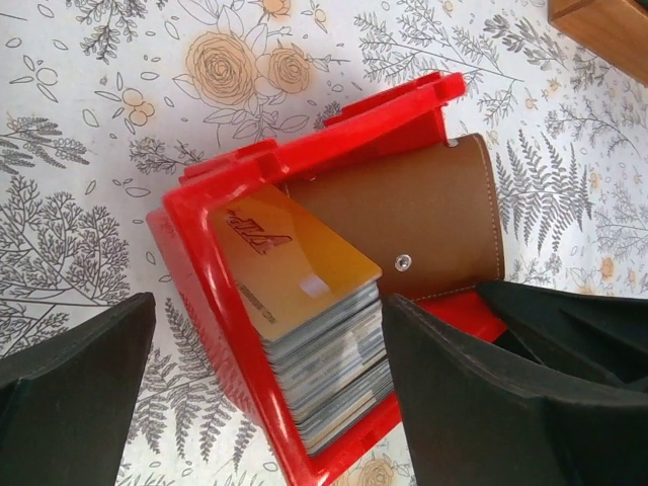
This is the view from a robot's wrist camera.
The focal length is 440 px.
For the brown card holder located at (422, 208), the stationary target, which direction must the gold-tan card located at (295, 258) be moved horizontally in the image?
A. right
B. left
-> A
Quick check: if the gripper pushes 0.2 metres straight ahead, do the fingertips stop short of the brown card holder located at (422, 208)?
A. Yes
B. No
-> B
